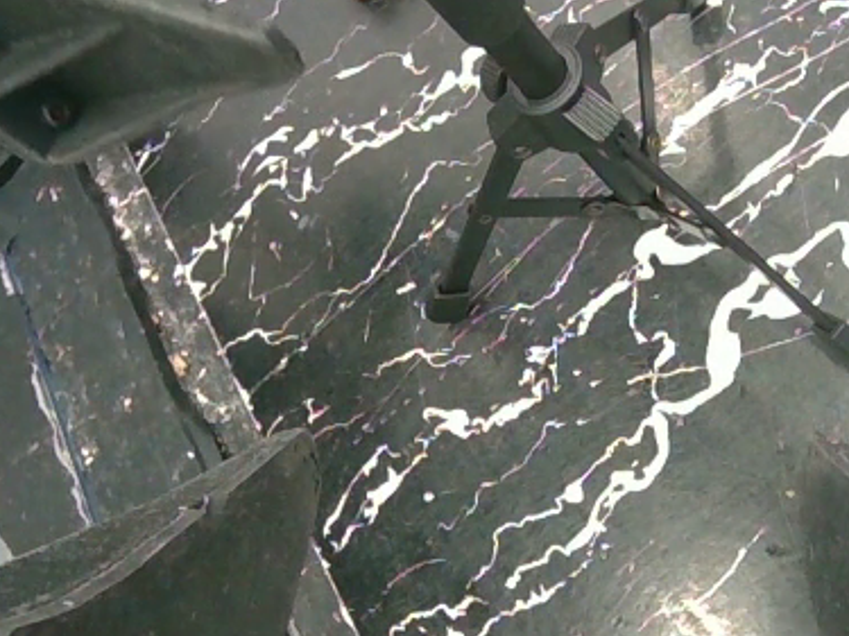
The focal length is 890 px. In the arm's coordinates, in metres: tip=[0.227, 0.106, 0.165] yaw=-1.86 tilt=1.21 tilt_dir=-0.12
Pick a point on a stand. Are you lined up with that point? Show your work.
Stand: pixel (546, 91)
Spot straight below the gripper: (751, 534)
Gap right in the image ≈ -0.025 m
Gap up in the image ≈ 0.107 m
Image right, in the arm's axes = (cos(yaw), sin(yaw)) = (cos(-1.86), sin(-1.86)) = (-0.285, -0.958)
Image up, in the arm's axes = (-sin(yaw), cos(yaw)) = (0.958, -0.285)
Move = gap right × image right + gap up × image up = -0.025 × (-0.285, -0.958) + 0.107 × (0.958, -0.285) = (0.110, -0.007) m
New position = tip + move = (0.227, 0.106) + (0.110, -0.007) = (0.337, 0.099) m
Distance to move = √(0.110² + (-0.007)²) = 0.110 m
Lined up (within 0.02 m)? 0.110 ≥ 0.02, so no
